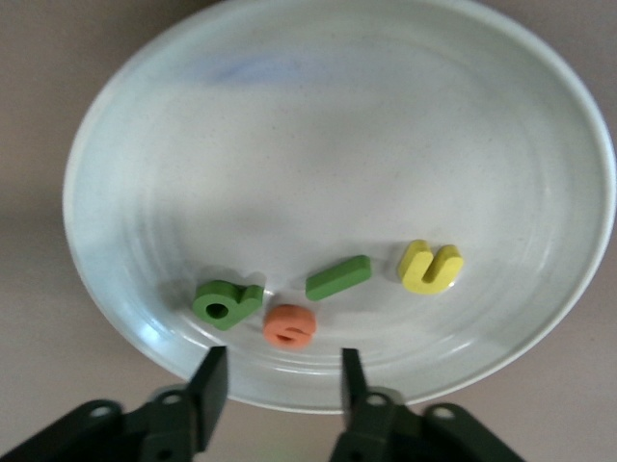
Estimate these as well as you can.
Q: lateral offset of the beige plate at (337, 95) from the end effector's fingertips. Roughly is fine.

Right: 2 cm

In the wrist cam view, is the beige plate at (337, 95) up or down from where the gripper points, and by how much? Roughly is fine.

Up: 11 cm

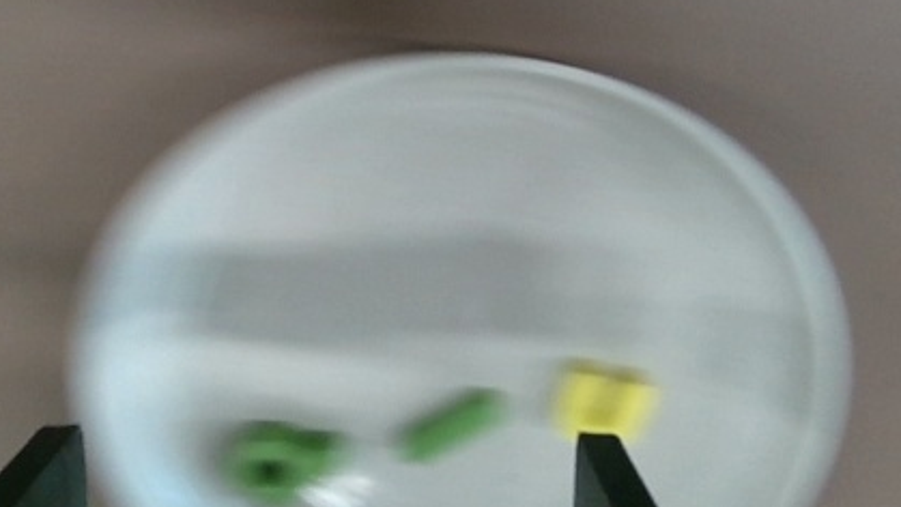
Q: lateral offset of the plate at (452, 134) from the end effector's fingertips. Roughly is fine.

Right: 3 cm

In the wrist cam view, is the plate at (452, 134) up or down from where the gripper points, and by how much? Roughly is fine.

Up: 6 cm

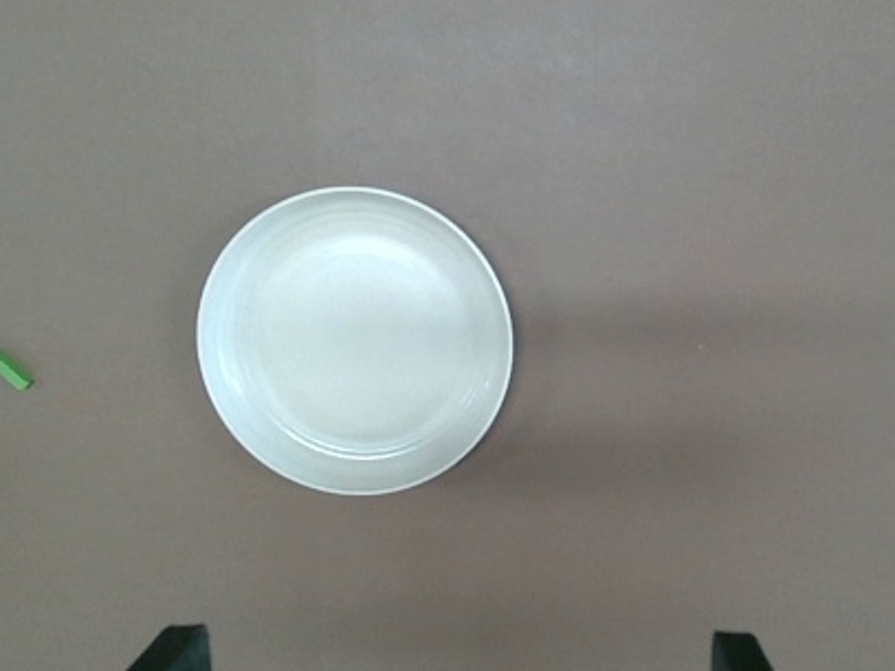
Q: lateral offset of the beige plate at (355, 342) from the end effector's fingertips. Roughly is fine.

Left: 10 cm

